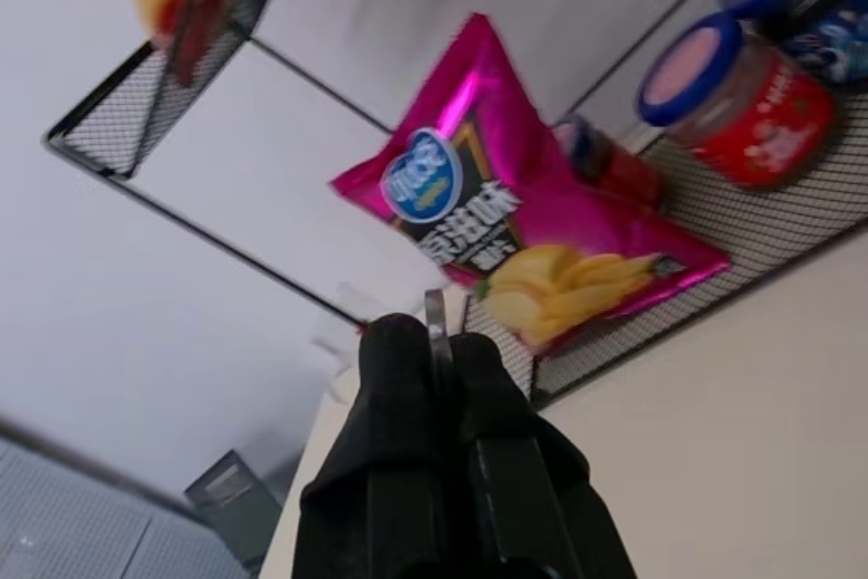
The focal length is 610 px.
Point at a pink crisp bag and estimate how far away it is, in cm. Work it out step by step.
Location: (471, 178)
Endpoints: (412, 105), (623, 313)
Size in pixels = sqrt((623 - 412)^2 + (313 - 105)^2) = 296 px
Real size: about 17.3 cm
Distance = focal length * real size / size in pixels = 610 * 17.3 / 296 = 35.7 cm
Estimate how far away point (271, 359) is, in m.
0.947
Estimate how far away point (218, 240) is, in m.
0.367
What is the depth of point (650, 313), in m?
0.355
